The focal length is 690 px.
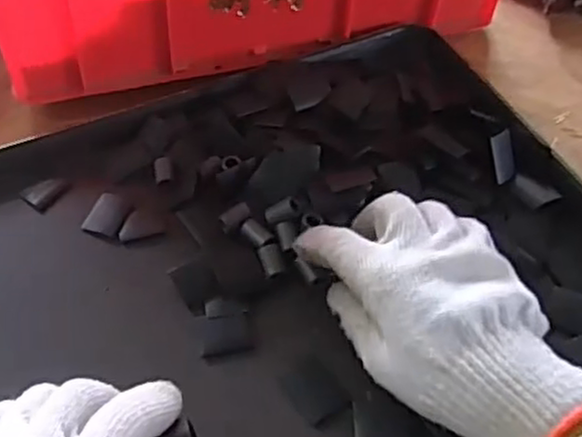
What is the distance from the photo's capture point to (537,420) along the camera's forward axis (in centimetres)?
32.6

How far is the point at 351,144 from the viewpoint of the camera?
485 millimetres

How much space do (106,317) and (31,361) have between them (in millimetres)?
53

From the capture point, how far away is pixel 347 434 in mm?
386

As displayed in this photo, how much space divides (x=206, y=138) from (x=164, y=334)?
0.141 m

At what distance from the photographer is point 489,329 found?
347 millimetres

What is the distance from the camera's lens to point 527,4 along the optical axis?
1.994 ft

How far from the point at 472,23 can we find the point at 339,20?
11.6 centimetres

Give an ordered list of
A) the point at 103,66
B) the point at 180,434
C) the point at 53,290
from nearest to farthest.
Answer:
1. the point at 180,434
2. the point at 53,290
3. the point at 103,66

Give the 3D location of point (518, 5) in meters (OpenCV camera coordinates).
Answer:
(0.186, -0.180, 0.609)

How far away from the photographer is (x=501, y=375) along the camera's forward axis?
336mm

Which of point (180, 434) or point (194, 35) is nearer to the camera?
point (180, 434)

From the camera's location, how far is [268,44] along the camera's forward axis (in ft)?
1.773

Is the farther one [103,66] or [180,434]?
[103,66]

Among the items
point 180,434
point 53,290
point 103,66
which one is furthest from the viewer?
point 103,66

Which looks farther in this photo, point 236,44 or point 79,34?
point 236,44

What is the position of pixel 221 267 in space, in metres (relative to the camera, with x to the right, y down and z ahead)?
(-0.045, 0.030, 0.436)

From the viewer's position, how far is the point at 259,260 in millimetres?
439

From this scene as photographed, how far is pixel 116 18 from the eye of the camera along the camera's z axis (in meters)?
0.475

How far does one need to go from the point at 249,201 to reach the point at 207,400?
128mm

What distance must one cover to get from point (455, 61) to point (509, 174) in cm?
10.7

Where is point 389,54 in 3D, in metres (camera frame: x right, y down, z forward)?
(0.073, -0.126, 0.541)

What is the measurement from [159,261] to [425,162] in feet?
0.604
